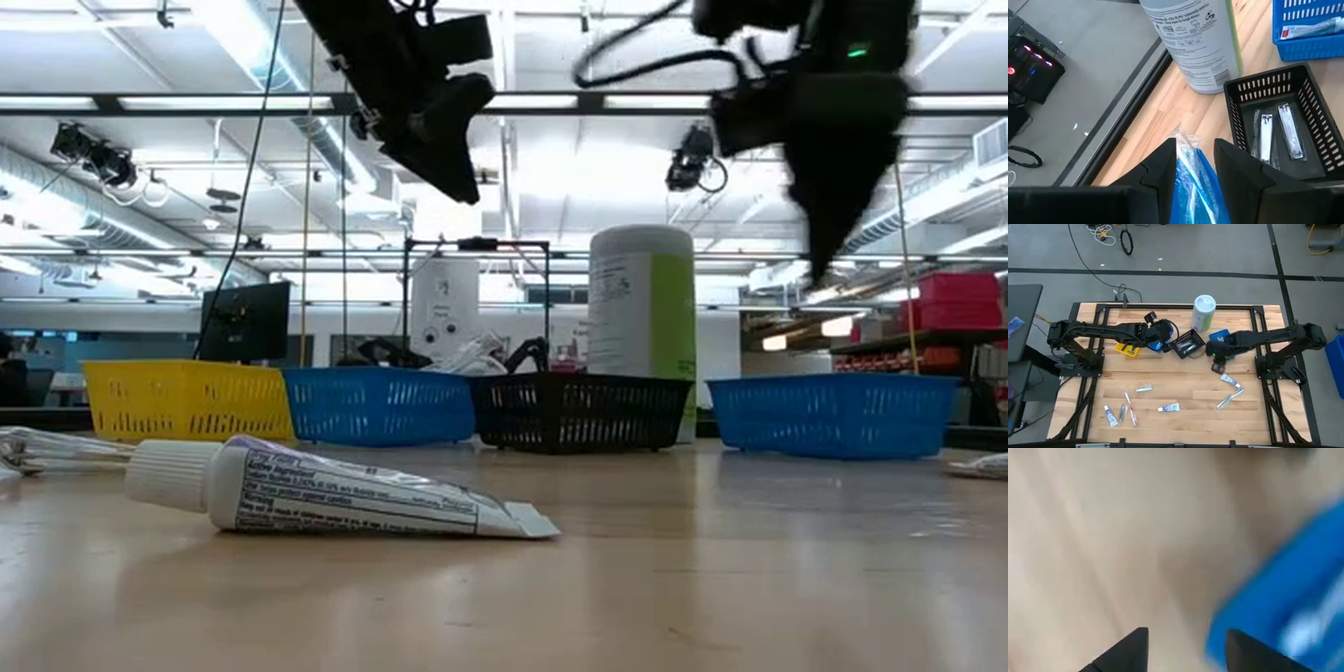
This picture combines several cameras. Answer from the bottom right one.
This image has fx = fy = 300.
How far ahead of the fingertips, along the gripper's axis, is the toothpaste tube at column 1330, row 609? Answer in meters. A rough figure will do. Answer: 0.10 m
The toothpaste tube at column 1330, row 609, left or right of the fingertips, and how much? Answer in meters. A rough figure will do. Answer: Right: 0.11 m
